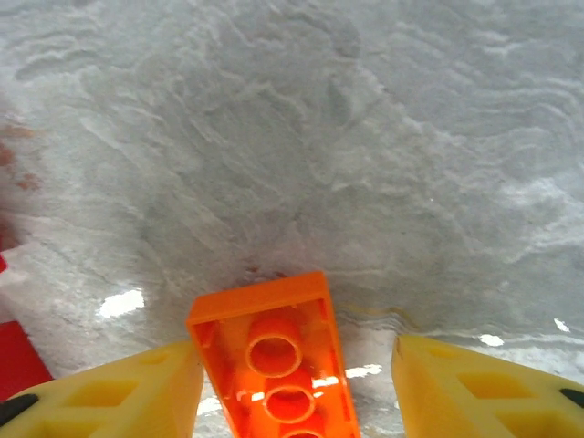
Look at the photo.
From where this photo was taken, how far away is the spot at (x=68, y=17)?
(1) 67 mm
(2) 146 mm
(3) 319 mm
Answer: 1
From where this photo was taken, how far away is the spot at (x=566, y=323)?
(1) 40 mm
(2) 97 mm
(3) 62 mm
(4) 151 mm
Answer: 2
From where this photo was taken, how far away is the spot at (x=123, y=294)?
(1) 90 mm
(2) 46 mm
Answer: 1
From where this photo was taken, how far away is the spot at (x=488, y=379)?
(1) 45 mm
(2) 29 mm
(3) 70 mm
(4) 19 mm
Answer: 3
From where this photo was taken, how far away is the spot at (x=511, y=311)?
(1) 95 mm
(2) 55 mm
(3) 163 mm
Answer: 1
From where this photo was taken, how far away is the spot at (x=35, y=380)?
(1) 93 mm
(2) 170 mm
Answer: 1
